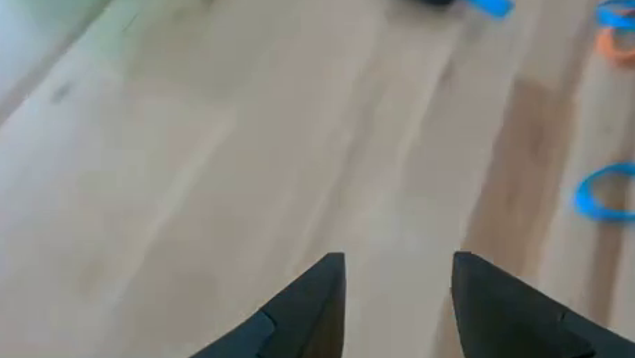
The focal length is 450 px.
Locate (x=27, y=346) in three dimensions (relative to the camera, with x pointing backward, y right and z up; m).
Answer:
(-0.187, -0.115, -0.066)

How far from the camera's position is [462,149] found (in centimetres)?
24.4

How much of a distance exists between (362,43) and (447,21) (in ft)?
0.198

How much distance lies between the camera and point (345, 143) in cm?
23.7

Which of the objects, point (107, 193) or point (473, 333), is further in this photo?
point (107, 193)

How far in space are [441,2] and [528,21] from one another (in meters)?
0.063

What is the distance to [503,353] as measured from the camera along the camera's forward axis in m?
0.073

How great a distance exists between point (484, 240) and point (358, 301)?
0.074 meters

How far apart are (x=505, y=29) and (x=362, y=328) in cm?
20.9

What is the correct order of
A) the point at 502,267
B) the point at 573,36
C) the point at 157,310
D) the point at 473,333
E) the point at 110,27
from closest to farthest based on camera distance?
the point at 473,333 < the point at 157,310 < the point at 502,267 < the point at 110,27 < the point at 573,36

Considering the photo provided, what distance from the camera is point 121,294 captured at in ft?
0.647

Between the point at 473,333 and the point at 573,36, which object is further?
the point at 573,36

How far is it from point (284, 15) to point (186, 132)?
9.1cm

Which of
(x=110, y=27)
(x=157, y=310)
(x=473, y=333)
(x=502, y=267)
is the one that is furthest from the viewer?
(x=110, y=27)

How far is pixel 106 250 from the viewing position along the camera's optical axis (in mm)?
204

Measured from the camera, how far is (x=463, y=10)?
0.284 m

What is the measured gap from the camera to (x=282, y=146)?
0.233 metres

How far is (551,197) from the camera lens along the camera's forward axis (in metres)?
0.239

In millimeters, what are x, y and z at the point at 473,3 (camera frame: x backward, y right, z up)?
(-287, 102, 114)

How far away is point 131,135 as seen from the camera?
0.742 ft

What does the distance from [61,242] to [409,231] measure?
0.157 m

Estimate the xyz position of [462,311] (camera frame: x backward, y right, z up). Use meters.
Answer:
(-0.093, 0.031, -0.028)

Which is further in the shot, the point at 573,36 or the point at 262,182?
the point at 573,36
